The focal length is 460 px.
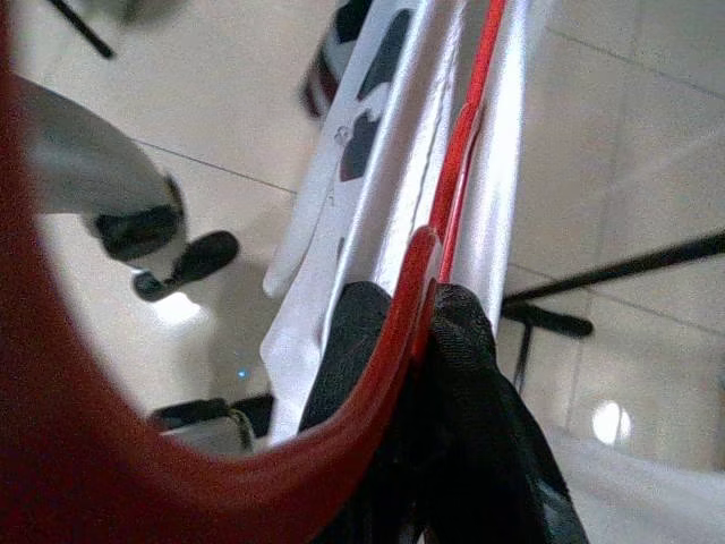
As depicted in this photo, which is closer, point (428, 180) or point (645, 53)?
point (428, 180)

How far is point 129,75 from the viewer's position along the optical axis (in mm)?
854

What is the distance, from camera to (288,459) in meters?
0.06

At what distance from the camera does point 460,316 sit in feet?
0.24

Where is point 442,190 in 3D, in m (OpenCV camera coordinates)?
(0.019, -0.017, 0.102)

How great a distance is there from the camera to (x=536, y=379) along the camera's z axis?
85.1 centimetres

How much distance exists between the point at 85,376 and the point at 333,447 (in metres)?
0.04

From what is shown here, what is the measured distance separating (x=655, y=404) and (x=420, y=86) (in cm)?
98.5

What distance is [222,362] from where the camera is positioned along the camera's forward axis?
0.77 meters

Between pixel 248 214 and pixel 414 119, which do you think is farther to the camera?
pixel 248 214

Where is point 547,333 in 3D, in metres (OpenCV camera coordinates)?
(0.362, 0.129, 0.869)

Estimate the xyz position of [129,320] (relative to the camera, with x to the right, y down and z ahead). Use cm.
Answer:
(-38.3, 9.0, 76.2)

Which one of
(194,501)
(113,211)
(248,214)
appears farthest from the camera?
(248,214)

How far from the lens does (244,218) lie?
0.82 meters

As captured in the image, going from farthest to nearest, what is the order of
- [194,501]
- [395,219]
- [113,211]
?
[113,211]
[395,219]
[194,501]

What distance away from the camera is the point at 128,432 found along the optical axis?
63 millimetres

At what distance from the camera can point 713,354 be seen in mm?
901

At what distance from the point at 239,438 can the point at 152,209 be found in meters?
0.26

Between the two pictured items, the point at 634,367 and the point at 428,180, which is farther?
the point at 634,367

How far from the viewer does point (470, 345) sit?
6.8cm

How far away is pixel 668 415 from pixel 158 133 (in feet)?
3.62

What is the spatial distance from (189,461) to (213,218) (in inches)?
31.41

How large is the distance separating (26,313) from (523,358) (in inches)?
34.76
